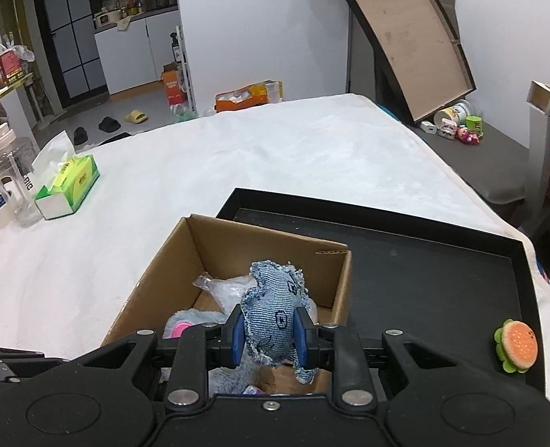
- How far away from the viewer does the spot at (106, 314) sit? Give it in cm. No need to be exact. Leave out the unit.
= 31
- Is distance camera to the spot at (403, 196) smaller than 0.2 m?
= No.
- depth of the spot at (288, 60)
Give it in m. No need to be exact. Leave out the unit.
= 1.47
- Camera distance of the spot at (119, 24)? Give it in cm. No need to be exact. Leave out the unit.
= 186
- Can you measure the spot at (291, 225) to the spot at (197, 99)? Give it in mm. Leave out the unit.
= 1363
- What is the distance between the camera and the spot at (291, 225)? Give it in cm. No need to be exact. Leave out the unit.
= 39
